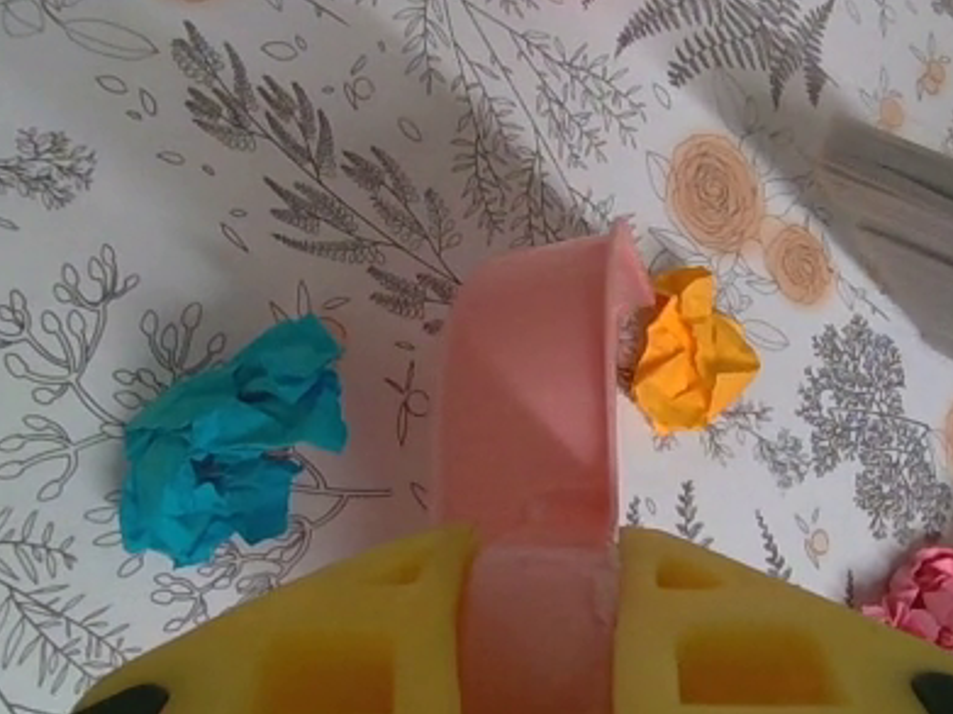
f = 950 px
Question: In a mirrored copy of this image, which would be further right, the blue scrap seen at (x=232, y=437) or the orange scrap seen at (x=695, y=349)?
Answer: the blue scrap

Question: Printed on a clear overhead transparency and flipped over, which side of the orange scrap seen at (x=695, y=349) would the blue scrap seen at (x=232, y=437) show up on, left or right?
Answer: right

